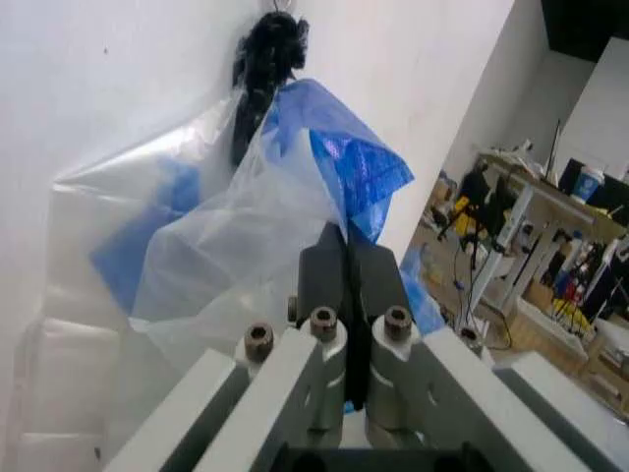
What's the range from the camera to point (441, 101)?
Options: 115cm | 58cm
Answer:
58cm
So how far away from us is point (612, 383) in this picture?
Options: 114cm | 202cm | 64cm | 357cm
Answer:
202cm
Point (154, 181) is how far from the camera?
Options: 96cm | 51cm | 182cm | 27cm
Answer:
27cm
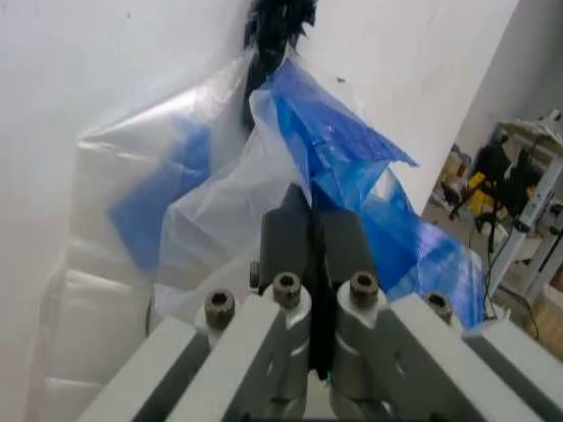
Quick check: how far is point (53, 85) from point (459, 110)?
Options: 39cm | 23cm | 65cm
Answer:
65cm
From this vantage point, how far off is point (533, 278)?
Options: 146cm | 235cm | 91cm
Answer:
235cm
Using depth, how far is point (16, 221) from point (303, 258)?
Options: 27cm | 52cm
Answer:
27cm
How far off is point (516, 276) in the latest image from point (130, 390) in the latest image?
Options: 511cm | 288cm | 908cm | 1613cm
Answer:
288cm
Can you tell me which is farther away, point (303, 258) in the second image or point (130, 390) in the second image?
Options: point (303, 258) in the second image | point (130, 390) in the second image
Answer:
point (303, 258) in the second image
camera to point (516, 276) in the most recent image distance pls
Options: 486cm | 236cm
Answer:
236cm
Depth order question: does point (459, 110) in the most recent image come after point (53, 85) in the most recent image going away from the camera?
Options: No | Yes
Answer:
Yes
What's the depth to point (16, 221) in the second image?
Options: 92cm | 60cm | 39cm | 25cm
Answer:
25cm
